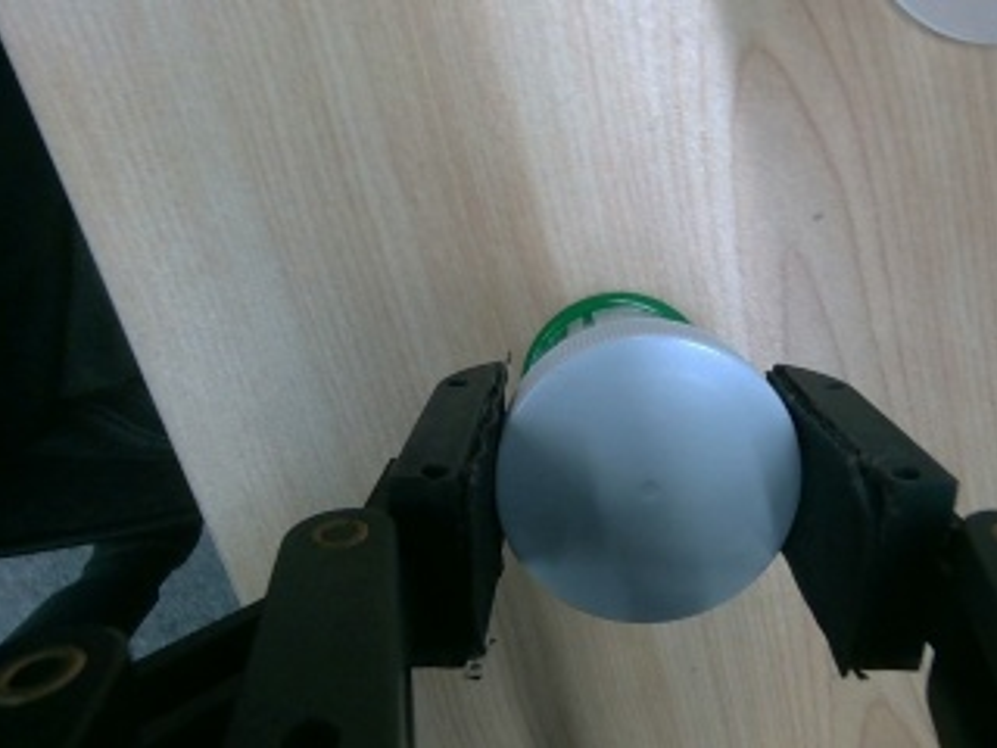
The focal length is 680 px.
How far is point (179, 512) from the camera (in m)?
0.294
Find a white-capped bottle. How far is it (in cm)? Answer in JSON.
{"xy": [643, 481], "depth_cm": 7.9}
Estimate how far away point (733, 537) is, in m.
0.081
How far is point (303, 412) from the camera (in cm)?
14.1
